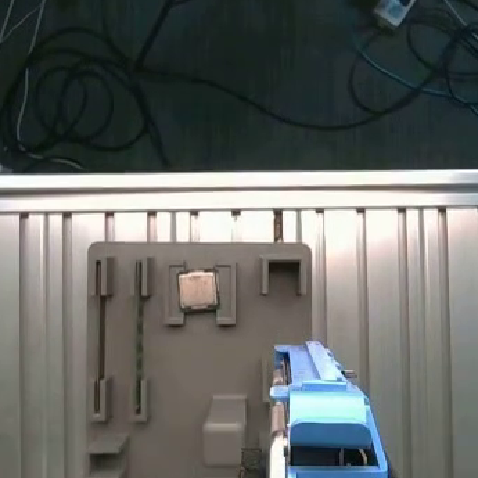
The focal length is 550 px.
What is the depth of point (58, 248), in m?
0.52
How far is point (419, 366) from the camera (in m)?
0.53
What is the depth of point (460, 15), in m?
1.42
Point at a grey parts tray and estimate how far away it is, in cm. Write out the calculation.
Position in the image: (189, 319)
Edge pixels: (198, 476), (200, 243)
Apparent size = sqrt((200 - 198)^2 + (476 - 243)^2) = 233 px
Physical size: about 21.5 cm
Depth = focal length * physical size / apparent size = 550 * 21.5 / 233 = 50.8 cm
